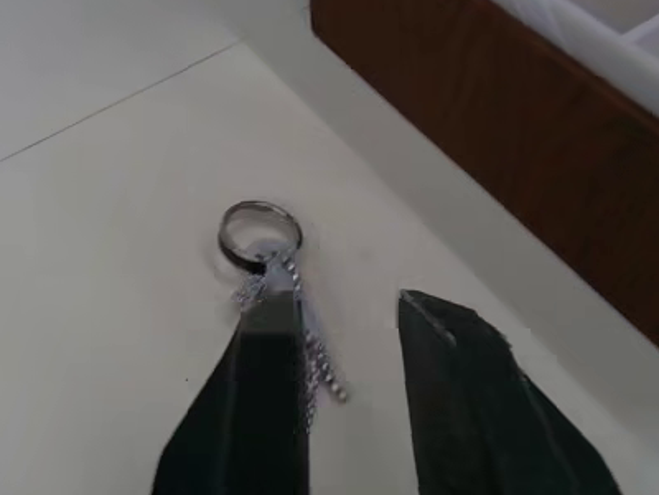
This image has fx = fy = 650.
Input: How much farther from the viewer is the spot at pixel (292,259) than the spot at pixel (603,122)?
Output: The gap is 1.4 in.
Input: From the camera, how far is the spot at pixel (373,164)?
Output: 7.3 in, roughly.
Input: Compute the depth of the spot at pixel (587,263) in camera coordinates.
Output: 6.1 in from the camera.
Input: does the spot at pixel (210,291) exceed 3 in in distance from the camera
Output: yes
